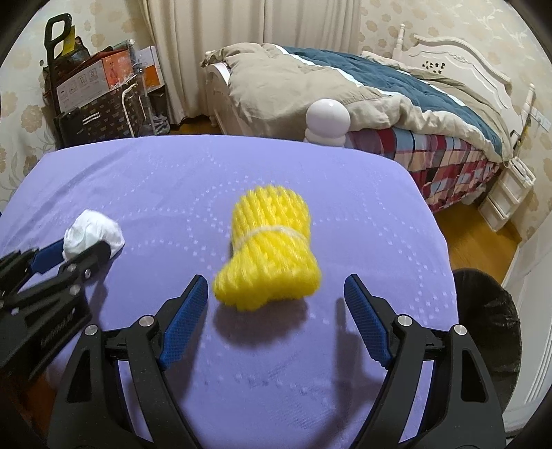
The camera is separated from the spot at <233, 178> by 20 cm.
The camera depth at the spot at <419, 333> is 6 cm.
The Euclidean distance from the spot at <233, 178> to the spot at <192, 389> measures 18 cm.
Ranking the spot at <131, 364> and the spot at <368, 292> by depth, the farther comes out as the spot at <368, 292>.
As for the spot at <151, 73> and the spot at <192, 389>, the farther away is the spot at <151, 73>.
The distance between the lens and the spot at <315, 391> is 9 cm.
